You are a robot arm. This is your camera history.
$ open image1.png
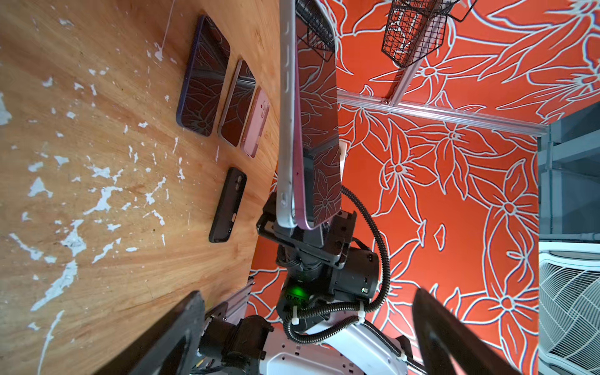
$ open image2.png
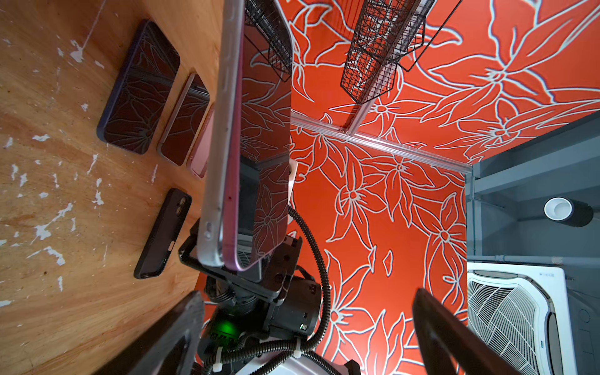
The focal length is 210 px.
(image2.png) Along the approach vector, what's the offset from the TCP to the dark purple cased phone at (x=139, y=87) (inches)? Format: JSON {"result_in": 8.7}
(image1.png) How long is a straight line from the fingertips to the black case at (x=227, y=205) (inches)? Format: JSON {"result_in": 15.7}
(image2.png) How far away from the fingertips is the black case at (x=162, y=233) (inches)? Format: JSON {"result_in": 15.3}
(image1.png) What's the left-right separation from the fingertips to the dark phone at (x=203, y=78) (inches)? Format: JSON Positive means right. {"right_in": -5.6}
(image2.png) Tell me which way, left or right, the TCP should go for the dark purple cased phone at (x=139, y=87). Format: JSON {"result": "left"}
